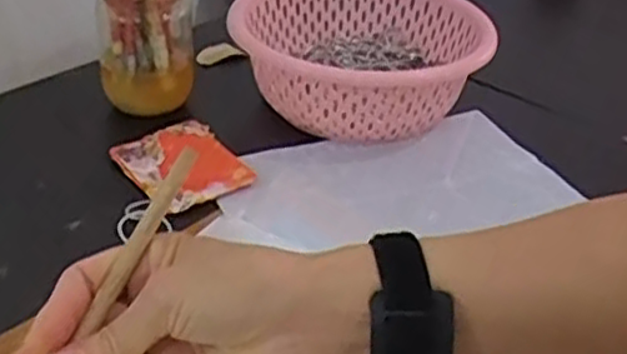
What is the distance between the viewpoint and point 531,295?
1.108ft

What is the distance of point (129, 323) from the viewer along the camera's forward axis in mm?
345

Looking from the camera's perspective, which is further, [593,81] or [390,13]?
[593,81]

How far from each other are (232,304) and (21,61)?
62.2 centimetres

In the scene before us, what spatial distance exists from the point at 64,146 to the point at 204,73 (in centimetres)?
15.6

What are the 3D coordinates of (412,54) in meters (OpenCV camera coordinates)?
(0.100, -0.124, 0.813)

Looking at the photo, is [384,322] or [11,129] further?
[11,129]

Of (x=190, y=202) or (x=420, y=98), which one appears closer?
(x=190, y=202)

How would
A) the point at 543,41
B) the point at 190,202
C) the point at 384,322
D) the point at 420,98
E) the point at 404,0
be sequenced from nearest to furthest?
the point at 384,322
the point at 190,202
the point at 420,98
the point at 404,0
the point at 543,41

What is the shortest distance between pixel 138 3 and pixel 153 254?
350 mm

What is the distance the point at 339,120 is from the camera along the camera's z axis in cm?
67.0

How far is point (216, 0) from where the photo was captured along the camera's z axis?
1.095 m

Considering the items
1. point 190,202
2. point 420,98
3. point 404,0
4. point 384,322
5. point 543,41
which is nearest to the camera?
point 384,322

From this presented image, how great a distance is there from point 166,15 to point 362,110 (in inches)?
7.35

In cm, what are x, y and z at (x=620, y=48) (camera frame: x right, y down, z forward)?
(47.3, -19.9, 123.1)

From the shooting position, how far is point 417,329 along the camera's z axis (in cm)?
34.4

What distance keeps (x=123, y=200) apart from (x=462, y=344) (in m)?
0.327

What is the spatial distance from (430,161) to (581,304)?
0.322m

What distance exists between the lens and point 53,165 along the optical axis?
647 millimetres

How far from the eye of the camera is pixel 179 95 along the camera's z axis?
2.339 ft

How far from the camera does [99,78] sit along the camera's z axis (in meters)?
0.722

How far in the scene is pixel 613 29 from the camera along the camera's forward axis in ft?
3.917

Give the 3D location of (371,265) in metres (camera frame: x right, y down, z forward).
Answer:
(0.025, 0.039, 0.353)
